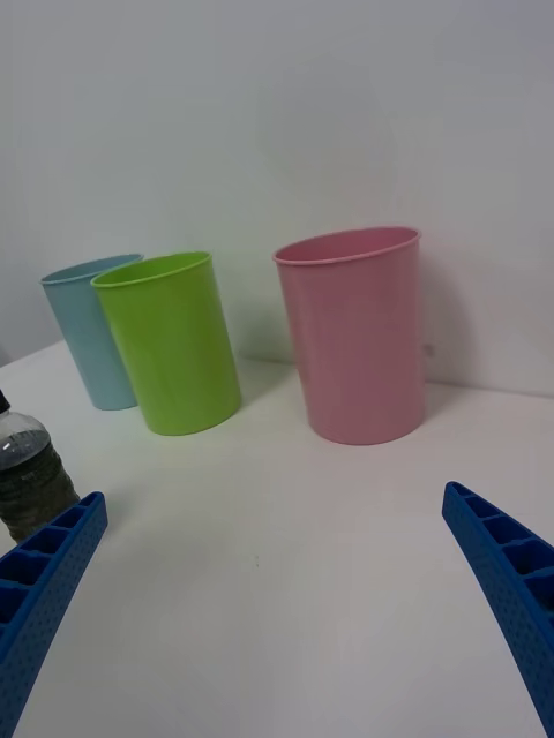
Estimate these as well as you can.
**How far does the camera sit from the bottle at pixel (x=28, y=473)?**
It's about 16.0 inches away.

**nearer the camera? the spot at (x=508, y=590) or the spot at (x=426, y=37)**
The spot at (x=508, y=590) is nearer the lens.

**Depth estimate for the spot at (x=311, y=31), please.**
Roughly 20.9 inches.

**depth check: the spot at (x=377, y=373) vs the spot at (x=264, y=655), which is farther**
The spot at (x=377, y=373) is further.

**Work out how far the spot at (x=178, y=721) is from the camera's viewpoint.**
The depth is 11.6 inches.

